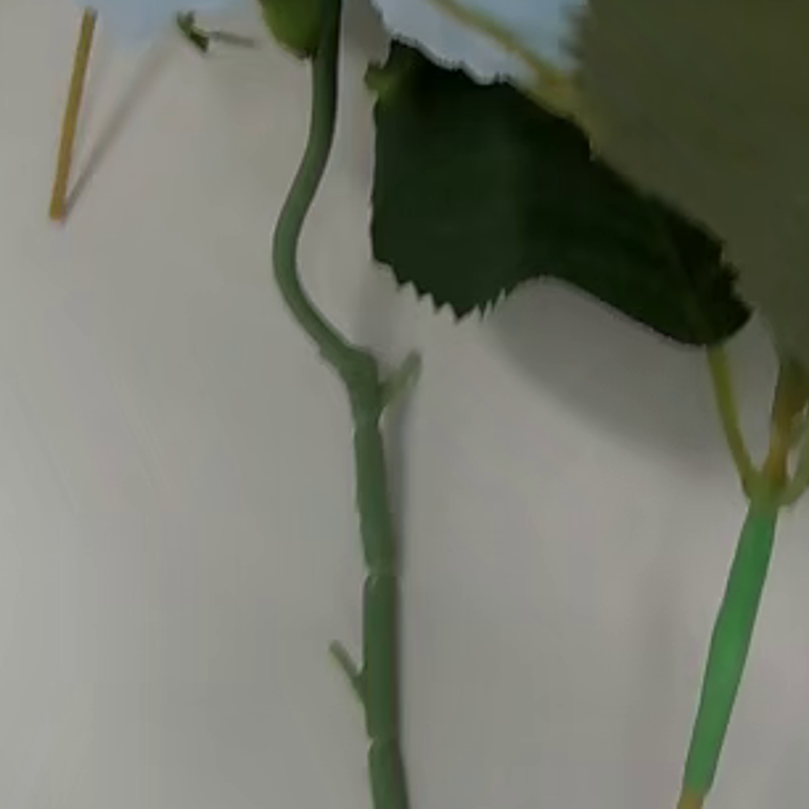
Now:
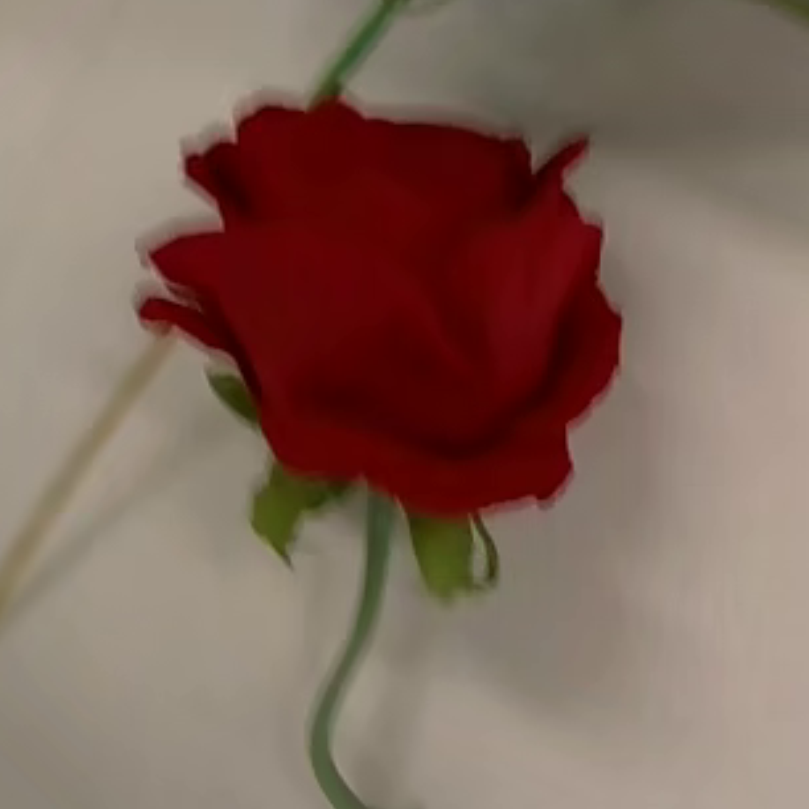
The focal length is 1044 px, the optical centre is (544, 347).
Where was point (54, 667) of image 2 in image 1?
[91, 202]
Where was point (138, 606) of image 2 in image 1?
[149, 135]
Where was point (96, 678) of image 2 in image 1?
[122, 209]
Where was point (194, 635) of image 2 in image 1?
[193, 160]
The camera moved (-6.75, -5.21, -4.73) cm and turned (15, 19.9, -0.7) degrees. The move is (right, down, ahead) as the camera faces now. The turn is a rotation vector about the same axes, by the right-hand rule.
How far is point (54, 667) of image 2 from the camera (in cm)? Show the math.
Match in image 1: (91, 202)
Lens distortion: small
Corrected for the turn = (91, 202) rotated by (-15, -19.9, 0.7) degrees = (-439, 469)
Parallax in x = -439 - 54 = -493 px
Pixels from centre = -439 - 544 = -983 px
Depth = (focal length · move right - pixels from centre · move ahead) / parallax = (1044 · (-6.75) - (-983) · (-4.73)) / (-493) = (-7047 - 4649.59) / (-493) = -11696.59 / (-493) = 23.7 cm
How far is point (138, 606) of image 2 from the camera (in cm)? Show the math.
Match in image 1: (149, 135)
Lens distortion: small
Corrected for the turn = (149, 135) rotated by (-15, -19.9, 0.7) degrees = (-335, 390)
Parallax in x = -335 - 138 = -473 px
Pixels from centre = -335 - 544 = -879 px
Depth = (focal length · move right - pixels from centre · move ahead) / parallax = (1044 · (-6.75) - (-879) · (-4.73)) / (-473) = (-7047 - 4157.67) / (-473) = -11204.67 / (-473) = 23.7 cm
